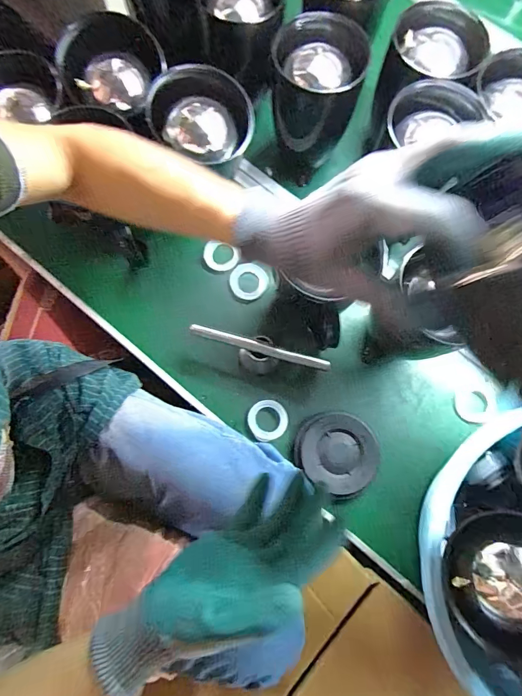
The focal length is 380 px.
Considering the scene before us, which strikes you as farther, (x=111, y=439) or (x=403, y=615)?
(x=403, y=615)

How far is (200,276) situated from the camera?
632 mm

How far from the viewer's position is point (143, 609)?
27.5 cm

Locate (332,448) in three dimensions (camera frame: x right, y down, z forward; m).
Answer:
(0.103, 0.145, 0.555)

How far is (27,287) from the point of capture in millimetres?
640

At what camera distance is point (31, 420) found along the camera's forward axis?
442 millimetres

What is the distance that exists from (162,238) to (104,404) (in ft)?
0.953

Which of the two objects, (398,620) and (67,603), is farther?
(398,620)

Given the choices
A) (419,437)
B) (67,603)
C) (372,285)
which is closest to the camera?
(372,285)

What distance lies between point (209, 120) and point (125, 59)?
0.137 metres

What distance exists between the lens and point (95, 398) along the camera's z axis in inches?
19.66

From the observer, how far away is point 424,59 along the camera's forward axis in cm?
53.3

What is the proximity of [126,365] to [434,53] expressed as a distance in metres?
0.648

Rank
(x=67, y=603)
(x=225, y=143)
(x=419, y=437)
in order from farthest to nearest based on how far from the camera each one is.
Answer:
1. (x=419, y=437)
2. (x=225, y=143)
3. (x=67, y=603)

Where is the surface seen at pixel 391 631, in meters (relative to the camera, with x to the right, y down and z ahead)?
(0.181, 0.392, 0.530)

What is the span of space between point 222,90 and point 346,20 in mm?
205

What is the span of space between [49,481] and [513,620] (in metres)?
0.501

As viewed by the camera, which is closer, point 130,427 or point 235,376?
point 130,427

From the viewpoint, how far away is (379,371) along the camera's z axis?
1.967 feet

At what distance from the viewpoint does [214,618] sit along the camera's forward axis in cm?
23.9

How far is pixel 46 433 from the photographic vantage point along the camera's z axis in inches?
17.66

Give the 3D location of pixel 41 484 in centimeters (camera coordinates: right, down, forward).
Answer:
(-24.8, 15.4, 43.2)

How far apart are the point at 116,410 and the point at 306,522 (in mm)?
301
